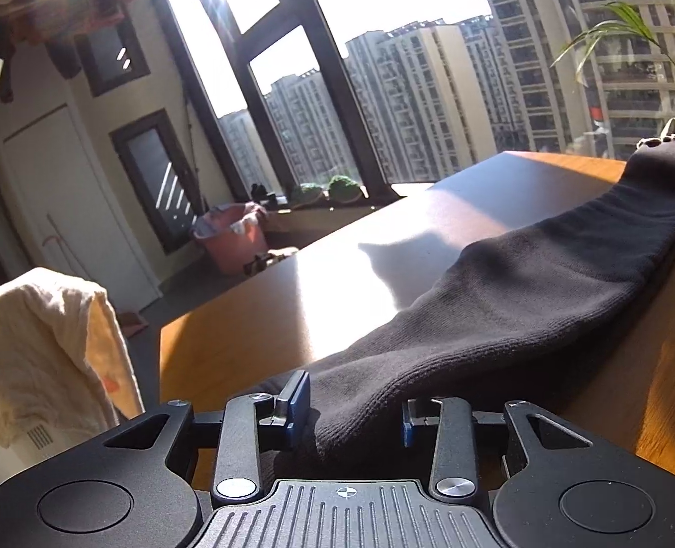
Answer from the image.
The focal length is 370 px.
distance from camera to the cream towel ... 0.26 m
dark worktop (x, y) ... Not found
